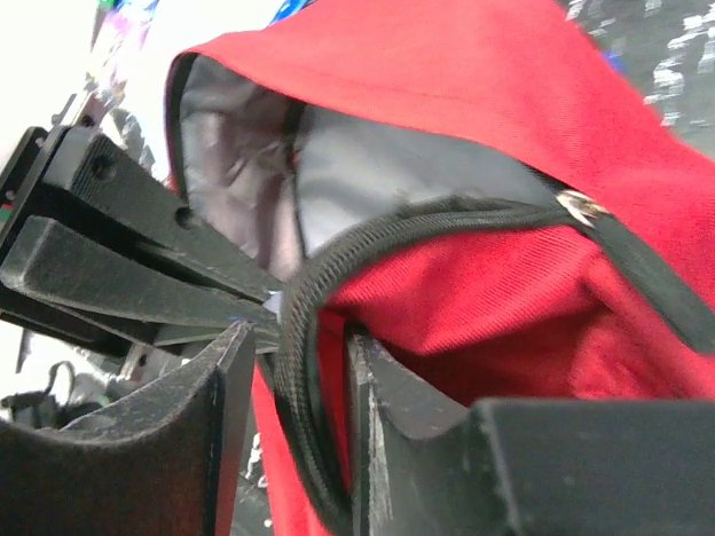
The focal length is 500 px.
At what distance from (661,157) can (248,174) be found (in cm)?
29.6

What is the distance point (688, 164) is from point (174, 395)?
19.5cm

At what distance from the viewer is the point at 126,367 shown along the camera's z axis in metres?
0.21

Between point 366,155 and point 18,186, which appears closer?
point 18,186

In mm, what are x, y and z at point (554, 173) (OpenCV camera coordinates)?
(62, -30, 163)

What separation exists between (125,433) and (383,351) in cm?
6.1

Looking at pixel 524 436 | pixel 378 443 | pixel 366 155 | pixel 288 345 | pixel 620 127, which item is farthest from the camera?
pixel 366 155

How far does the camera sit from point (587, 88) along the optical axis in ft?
0.66

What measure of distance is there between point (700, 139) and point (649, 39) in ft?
0.23

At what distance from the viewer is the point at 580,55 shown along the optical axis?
0.21 metres

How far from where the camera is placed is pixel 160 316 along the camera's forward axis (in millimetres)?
163

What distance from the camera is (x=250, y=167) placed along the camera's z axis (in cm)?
40.4

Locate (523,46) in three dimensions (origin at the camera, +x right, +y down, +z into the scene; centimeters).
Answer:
(6.7, -9.0, 20.6)

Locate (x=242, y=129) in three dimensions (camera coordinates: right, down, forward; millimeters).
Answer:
(-92, -109, 388)

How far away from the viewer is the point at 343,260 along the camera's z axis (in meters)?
0.13

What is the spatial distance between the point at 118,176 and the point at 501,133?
12.9 cm

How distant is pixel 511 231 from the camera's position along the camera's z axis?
14.2 centimetres

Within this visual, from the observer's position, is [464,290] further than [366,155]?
No

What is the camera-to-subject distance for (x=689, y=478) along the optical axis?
3.2 centimetres

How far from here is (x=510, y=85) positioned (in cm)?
19.2

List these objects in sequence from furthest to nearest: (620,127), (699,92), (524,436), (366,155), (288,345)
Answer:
(366,155)
(699,92)
(620,127)
(288,345)
(524,436)

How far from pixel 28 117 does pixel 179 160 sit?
0.23 metres
